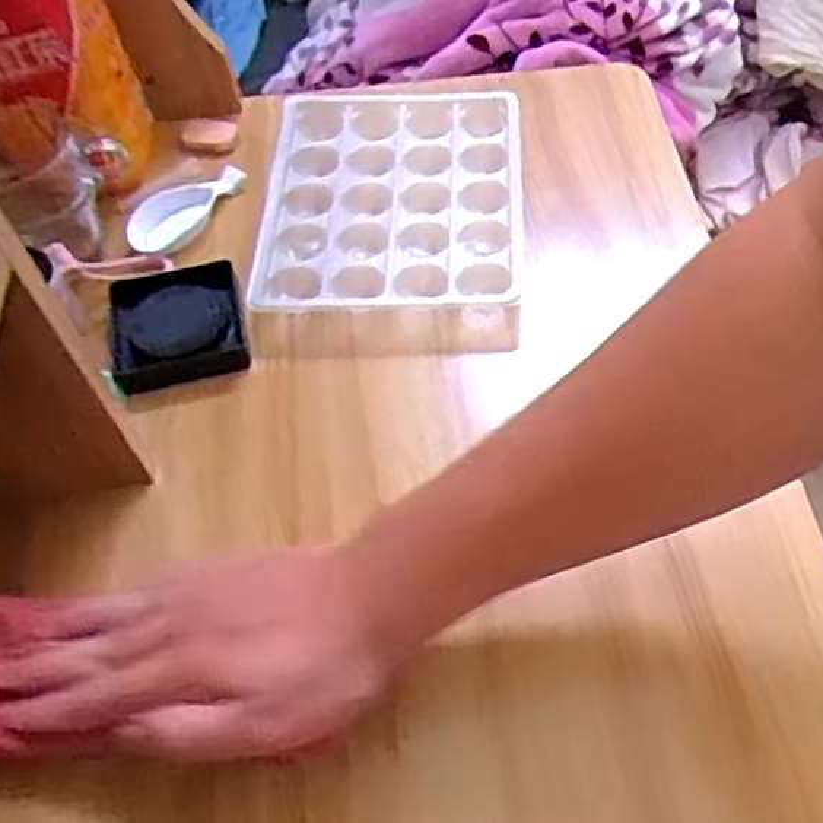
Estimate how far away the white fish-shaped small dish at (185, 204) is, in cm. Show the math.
Opposite edges: (129, 245), (243, 170)
Physical size ≈ 9.4 cm
Size in pixels = √((243 − 129)² + (245 − 170)²) = 136 px
Focal length ≈ 890 px
Distance = focal length × physical size / size in pixels = 890 × 9.4 / 136 = 61.5 cm
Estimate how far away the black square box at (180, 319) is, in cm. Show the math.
Opposite edges: (109, 342), (243, 314)
Physical size ≈ 8.6 cm
Size in pixels = √((243 − 109)² + (342 − 314)²) = 137 px
Distance = focal length × physical size / size in pixels = 890 × 8.6 / 137 = 55.9 cm
